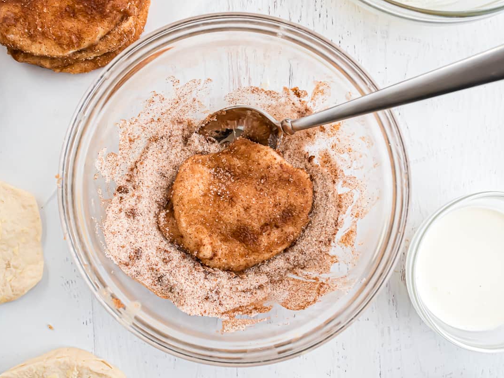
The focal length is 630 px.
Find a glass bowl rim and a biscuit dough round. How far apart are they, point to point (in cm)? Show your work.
Glass bowl rim: pixel (389, 139), depth ≈ 35.6 cm
Biscuit dough round: pixel (238, 205), depth ≈ 36.6 cm
Difference in the image plane ≈ 9.4 cm
Depth difference = 36.6 − 35.6 = 1.0 cm
Straight-line distance = √(difference in the image plane² + depth difference²) = √(9.4² + 1.0²) = 9.5 cm
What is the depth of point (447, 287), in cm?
39.7
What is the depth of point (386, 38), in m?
0.40
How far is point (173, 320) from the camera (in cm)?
36.6
